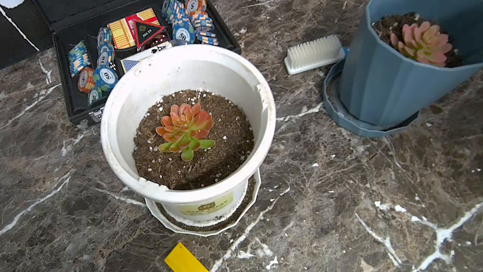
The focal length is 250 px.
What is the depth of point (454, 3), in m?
0.294
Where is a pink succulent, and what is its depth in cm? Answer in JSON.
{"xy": [423, 42], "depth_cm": 29.1}
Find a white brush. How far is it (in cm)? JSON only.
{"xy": [314, 53], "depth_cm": 39.4}
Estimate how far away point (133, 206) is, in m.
0.355
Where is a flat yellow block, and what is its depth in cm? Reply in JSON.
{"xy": [189, 270], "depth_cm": 30.2}
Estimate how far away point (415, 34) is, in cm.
29.3
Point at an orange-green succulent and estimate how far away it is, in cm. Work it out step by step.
Location: (185, 131)
Opposite edges: (182, 103), (187, 160)
Apparent span = sqrt((187 - 182)^2 + (160 - 103)^2) = 57 px
Physical span ≈ 5.7 cm
Depth = focal length * physical span / apparent span = 250 * 5.7 / 57 = 25.0 cm
